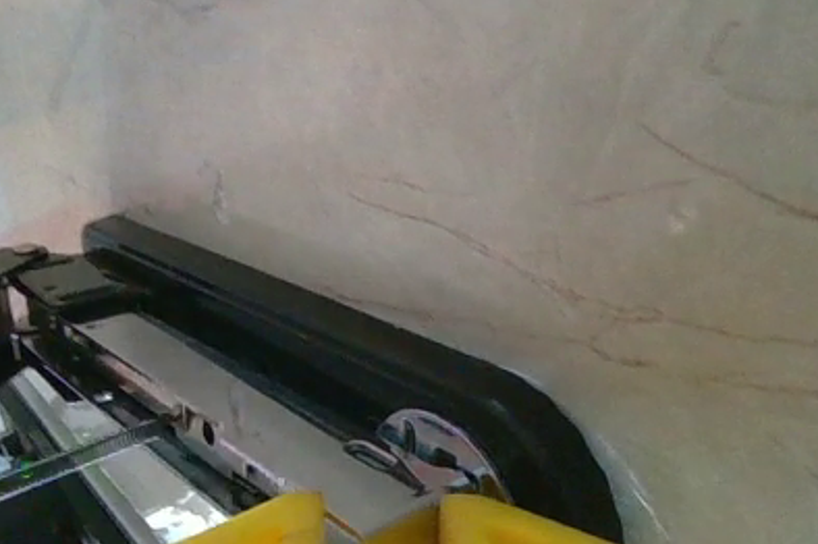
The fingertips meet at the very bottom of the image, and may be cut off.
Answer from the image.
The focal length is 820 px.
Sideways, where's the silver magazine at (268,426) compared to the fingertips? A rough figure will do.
Left by 17 millimeters.
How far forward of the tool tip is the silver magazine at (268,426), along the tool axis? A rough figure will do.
About 26 millimeters.
